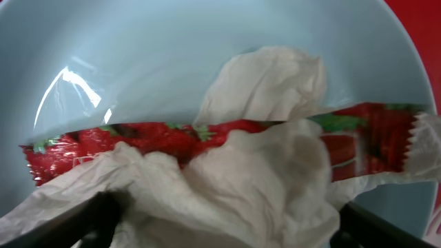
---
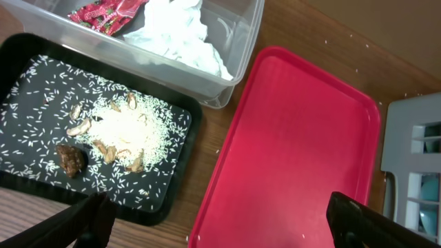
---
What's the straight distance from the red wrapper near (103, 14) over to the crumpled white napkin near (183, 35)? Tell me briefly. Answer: Close to 13.3 centimetres.
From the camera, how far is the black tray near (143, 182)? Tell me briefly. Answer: Maybe 32.8 centimetres.
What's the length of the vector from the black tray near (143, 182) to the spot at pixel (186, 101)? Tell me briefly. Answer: Just about 13.8 centimetres.
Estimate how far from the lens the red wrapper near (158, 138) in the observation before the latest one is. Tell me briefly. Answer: Somewhere near 9.3 centimetres.
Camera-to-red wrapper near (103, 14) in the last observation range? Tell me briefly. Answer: Approximately 35.0 centimetres.
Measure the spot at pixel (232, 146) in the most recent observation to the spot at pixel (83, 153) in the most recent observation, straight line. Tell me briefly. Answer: Roughly 22.4 centimetres in a straight line.
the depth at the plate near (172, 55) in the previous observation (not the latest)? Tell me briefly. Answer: The depth is 9.7 centimetres.
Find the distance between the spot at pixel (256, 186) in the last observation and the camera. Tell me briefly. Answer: I'd say 37.7 centimetres.
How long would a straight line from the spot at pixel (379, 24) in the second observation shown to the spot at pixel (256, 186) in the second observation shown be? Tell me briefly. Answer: That's roughly 47.1 centimetres.
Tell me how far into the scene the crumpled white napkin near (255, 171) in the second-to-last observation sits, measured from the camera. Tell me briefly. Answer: 8.3 centimetres from the camera.
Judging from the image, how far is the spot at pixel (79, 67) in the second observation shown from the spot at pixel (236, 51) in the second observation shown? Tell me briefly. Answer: 24.2 centimetres or so.
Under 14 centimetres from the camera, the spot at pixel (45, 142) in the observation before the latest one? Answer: Yes
